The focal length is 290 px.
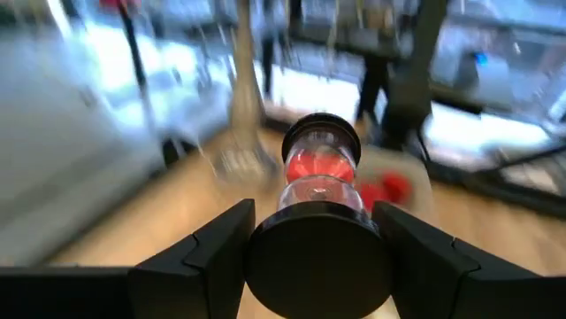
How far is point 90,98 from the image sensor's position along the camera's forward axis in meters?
2.559

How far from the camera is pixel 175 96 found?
2.790m

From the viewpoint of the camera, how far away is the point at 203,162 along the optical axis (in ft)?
1.840

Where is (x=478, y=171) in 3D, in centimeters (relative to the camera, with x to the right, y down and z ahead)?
(38.6, 1.8, 56.7)

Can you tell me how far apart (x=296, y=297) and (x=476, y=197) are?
23.60 inches

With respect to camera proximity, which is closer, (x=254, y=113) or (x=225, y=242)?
(x=225, y=242)

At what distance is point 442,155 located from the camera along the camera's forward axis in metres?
0.647

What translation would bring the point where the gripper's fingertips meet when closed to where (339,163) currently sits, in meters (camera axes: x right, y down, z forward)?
(0.015, -0.019, 0.022)

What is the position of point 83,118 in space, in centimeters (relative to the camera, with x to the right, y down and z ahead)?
(-162.9, -35.5, 228.7)

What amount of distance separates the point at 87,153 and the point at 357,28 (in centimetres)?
188.4

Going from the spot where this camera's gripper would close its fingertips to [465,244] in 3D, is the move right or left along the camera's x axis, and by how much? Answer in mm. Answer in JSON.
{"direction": "right", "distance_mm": 35}

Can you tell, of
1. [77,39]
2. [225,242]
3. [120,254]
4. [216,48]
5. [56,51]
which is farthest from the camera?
[77,39]

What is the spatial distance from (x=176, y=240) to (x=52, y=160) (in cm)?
196.0

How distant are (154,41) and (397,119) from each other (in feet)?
13.416

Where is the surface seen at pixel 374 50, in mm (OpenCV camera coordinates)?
(279, -352, 895)

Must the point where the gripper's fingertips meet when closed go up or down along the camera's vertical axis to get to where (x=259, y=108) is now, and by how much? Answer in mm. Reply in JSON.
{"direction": "up", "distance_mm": 104}

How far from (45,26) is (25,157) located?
11.162ft

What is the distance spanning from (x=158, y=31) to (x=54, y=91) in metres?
1.556

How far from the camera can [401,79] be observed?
20.19 inches

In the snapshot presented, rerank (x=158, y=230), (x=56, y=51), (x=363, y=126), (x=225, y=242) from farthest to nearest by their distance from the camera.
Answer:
1. (x=56, y=51)
2. (x=363, y=126)
3. (x=158, y=230)
4. (x=225, y=242)

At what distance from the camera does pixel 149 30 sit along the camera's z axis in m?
3.665

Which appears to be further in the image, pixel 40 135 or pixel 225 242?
pixel 40 135

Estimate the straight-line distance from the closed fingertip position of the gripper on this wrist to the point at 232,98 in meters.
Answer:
0.363

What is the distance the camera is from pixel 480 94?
0.823m

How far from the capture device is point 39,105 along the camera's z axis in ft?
7.757

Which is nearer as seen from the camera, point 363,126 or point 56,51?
point 363,126

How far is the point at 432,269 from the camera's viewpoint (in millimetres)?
67
